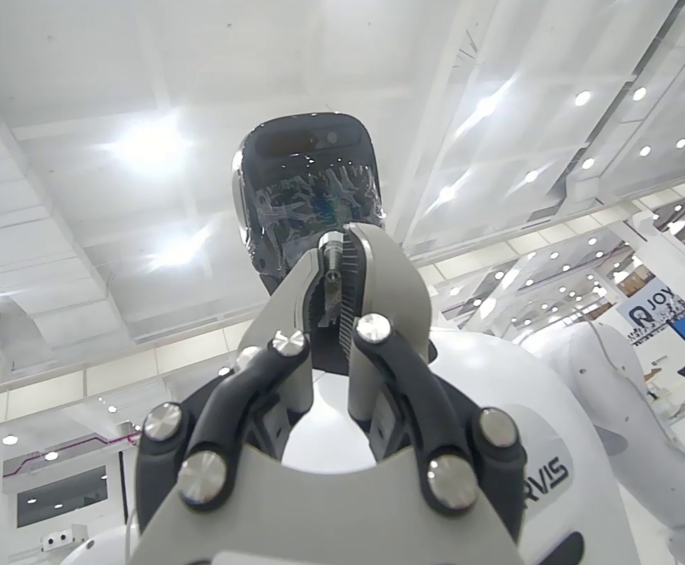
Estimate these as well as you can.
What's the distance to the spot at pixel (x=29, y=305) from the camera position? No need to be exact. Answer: 13 ft
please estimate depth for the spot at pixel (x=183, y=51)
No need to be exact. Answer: 9 ft
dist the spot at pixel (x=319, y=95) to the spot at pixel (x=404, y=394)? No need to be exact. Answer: 13 ft
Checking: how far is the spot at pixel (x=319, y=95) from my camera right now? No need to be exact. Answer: 11 ft
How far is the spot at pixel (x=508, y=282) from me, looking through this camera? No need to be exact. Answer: 19 ft
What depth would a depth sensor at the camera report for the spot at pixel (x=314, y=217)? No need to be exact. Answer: 1 ft
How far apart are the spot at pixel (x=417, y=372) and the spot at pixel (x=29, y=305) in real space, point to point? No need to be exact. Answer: 18 ft
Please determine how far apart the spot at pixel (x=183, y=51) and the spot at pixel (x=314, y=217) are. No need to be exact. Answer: 12 ft
